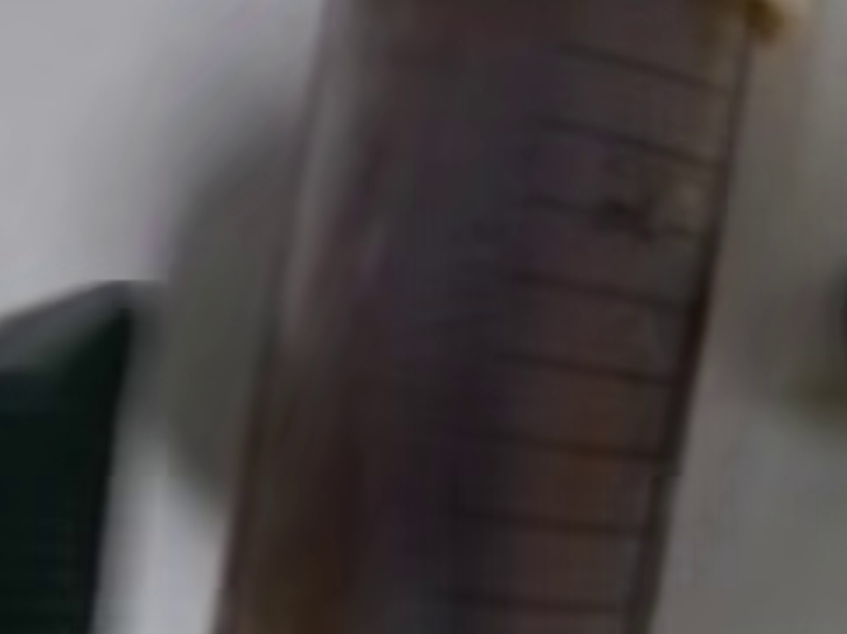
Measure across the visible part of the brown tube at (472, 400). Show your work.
True size ~ 2.8 cm
Edges: (258, 371), (688, 430)
Size in pixels = sqrt((688 - 258)**2 + (430 - 371)**2) = 434 px
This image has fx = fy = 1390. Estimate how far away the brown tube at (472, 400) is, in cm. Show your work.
Depth = focal length * true size / size in pixels = 1390 * 2.8 / 434 = 9.0 cm
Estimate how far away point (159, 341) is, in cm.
11.4
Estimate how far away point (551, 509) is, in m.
0.085
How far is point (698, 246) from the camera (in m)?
0.093
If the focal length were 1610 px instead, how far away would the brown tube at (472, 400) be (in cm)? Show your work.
Depth = focal length * true size / size in pixels = 1610 * 2.8 / 434 = 10.4 cm
